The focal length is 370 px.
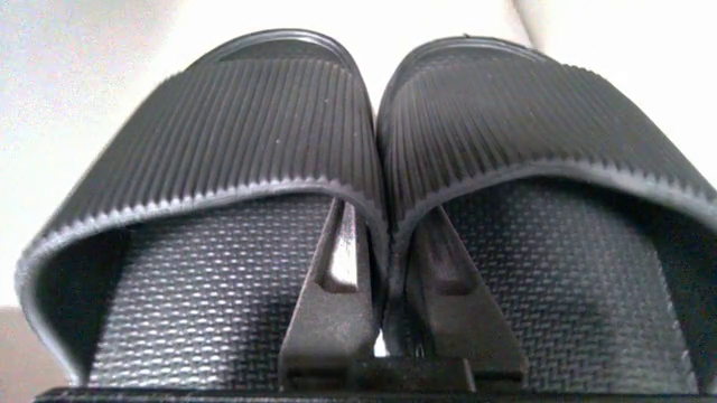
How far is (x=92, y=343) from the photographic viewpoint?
11.1cm

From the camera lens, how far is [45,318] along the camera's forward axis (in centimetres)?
9.6

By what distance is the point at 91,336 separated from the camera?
11.1 centimetres

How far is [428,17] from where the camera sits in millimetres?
245

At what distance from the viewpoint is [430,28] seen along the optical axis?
0.811 ft

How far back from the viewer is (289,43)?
0.537ft

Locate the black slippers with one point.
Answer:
(269,146)
